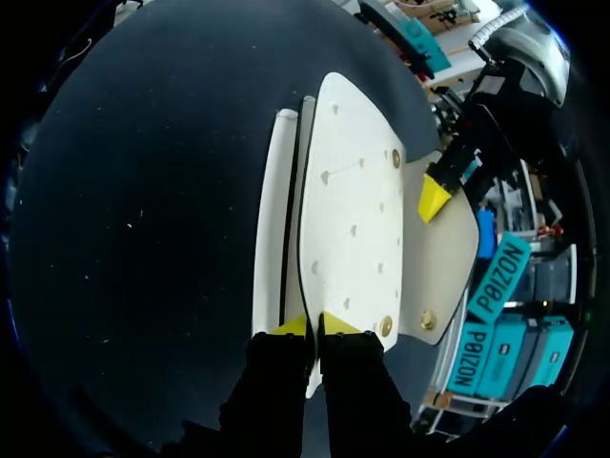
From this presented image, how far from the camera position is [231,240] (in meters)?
0.118

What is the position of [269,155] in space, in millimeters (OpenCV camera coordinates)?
(-34, -60, 136)

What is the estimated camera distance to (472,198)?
0.131 m

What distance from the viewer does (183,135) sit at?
0.321 feet

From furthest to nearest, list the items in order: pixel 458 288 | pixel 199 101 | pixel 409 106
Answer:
pixel 409 106
pixel 458 288
pixel 199 101

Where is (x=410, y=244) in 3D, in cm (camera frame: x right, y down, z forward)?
(9.3, 0.7, 18.3)

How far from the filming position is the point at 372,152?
15.2 cm

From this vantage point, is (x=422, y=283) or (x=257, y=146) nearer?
(x=257, y=146)

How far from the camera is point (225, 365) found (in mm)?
106

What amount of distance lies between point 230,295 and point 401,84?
20.52 inches

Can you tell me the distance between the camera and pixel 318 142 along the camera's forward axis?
0.365 feet

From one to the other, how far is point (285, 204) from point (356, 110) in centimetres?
9.6

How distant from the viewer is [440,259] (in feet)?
0.505

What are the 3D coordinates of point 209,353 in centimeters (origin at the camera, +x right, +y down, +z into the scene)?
(-6.8, 7.4, 10.1)

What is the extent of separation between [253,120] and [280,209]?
73mm

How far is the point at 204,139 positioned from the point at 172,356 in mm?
140

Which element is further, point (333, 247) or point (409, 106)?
point (409, 106)

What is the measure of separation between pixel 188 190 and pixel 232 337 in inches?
3.79

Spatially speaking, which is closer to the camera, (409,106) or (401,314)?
(401,314)

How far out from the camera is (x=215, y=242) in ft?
0.367

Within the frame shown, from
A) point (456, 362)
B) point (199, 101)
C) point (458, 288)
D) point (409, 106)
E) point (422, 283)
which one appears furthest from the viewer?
point (456, 362)

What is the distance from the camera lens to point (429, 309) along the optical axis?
15.3cm

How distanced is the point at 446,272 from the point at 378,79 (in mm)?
333
